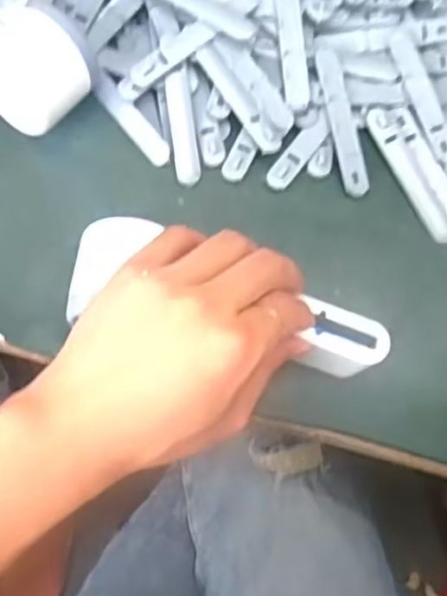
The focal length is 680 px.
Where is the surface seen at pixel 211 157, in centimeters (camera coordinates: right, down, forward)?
(-0.8, -8.7, 42.4)

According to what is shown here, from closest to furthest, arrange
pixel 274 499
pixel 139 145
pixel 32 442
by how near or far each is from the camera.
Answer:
pixel 32 442 < pixel 139 145 < pixel 274 499

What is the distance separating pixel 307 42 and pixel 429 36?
8.5 centimetres

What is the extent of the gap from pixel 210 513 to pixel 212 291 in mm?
241

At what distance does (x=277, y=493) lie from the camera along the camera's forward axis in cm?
46.9

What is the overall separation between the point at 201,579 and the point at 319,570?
0.088 meters

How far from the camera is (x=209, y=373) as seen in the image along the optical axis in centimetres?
28.6

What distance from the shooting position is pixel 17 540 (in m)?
0.277

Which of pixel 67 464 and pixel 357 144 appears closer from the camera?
pixel 67 464

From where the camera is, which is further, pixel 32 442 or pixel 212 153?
pixel 212 153

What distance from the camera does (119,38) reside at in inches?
17.33

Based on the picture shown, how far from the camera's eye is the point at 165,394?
0.287m

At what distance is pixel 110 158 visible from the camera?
0.418 m

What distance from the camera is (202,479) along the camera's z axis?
497 mm

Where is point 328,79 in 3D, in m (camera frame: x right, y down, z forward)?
(0.065, -0.136, 0.432)

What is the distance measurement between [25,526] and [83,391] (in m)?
0.061

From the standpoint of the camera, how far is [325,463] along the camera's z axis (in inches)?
19.28

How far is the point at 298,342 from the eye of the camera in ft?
1.158

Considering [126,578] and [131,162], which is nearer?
[131,162]

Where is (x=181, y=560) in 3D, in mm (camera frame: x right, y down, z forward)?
(-32, 197, 505)

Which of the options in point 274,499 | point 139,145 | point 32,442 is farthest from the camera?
point 274,499

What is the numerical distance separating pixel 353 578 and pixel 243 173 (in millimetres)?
273
